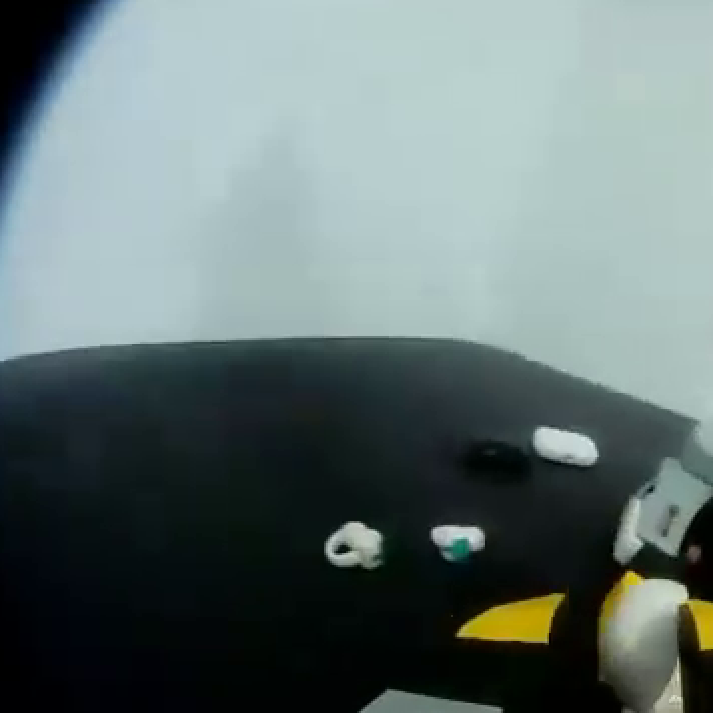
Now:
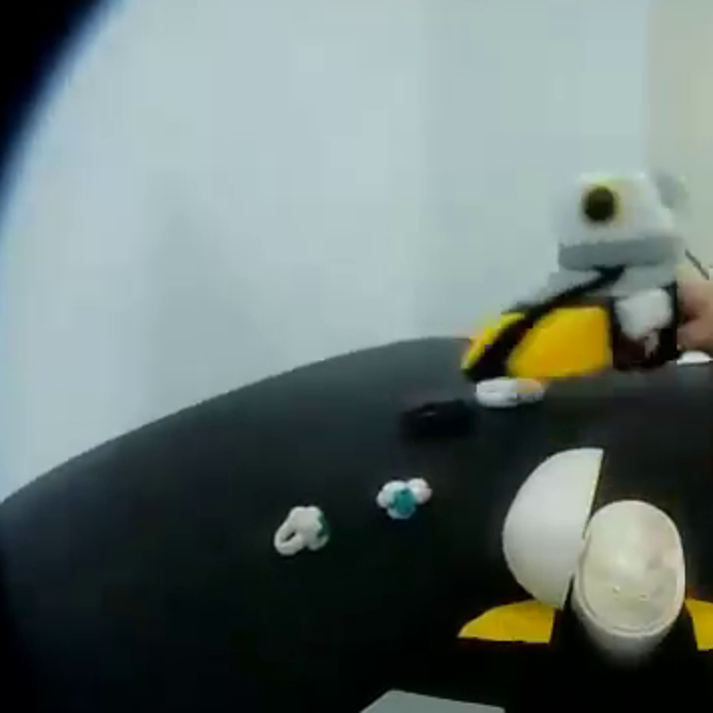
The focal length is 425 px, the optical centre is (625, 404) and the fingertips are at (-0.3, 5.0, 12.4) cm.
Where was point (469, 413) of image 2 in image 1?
[524, 459]
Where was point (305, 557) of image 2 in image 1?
[354, 572]
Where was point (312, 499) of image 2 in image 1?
[372, 518]
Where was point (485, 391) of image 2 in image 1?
[542, 439]
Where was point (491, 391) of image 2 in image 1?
[548, 441]
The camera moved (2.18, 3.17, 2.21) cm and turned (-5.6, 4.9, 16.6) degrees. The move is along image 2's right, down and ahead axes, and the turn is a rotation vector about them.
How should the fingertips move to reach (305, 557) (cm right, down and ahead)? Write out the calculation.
Match in image 1: (354, 572)
Lens distortion: too large to triangulate
Depth ≈ 13.4 cm
Right of the camera ≈ -13.7 cm
Down from the camera ≈ 6.5 cm
Offset = (right, down, depth) − fingertips = (-13.7, 6.5, 13.4) − (-0.3, 5.0, 12.4) = (-13.4, 1.5, 1.0) cm
Would closing now pinch that exact spot? no
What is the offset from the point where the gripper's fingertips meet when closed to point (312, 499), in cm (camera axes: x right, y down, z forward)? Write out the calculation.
Match in image 1: (372, 518)
Lens distortion: too large to triangulate
Depth ≈ 17.8 cm
Right of the camera ≈ -16.8 cm
Down from the camera ≈ 5.1 cm
Offset = (right, down, depth) − fingertips = (-16.8, 5.1, 17.8) − (-0.3, 5.0, 12.4) = (-16.5, 0.1, 5.4) cm
Would closing now pinch that exact spot? no
